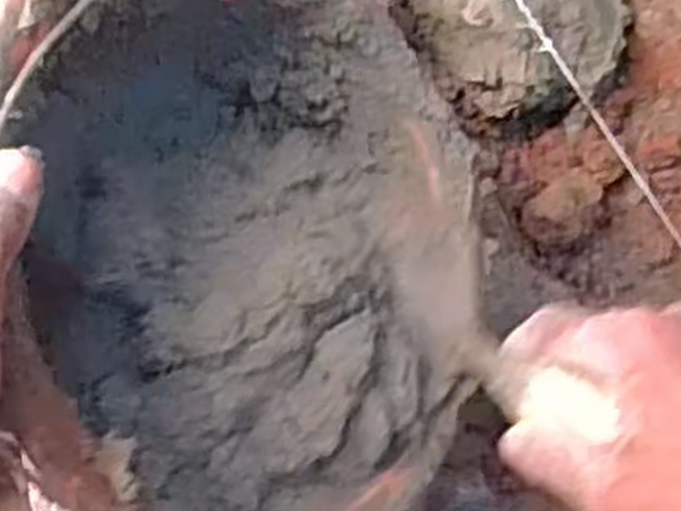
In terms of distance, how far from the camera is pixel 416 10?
0.705m

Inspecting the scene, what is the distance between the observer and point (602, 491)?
36.4 centimetres

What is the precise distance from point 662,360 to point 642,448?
0.031m

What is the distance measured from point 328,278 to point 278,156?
0.229 feet

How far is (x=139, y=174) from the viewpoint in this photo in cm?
44.2

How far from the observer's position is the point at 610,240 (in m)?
0.722

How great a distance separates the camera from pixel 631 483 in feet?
1.176

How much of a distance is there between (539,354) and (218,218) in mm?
140

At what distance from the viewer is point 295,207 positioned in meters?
0.454

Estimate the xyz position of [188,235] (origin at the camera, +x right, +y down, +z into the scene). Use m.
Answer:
(-0.063, -0.008, 0.432)

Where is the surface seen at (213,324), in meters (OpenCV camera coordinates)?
(-0.048, 0.026, 0.398)

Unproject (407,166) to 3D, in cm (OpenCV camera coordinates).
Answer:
(2.9, -3.9, 48.8)

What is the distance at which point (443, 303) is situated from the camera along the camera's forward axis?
1.530ft

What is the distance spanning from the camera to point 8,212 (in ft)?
0.973

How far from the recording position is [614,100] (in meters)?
0.727
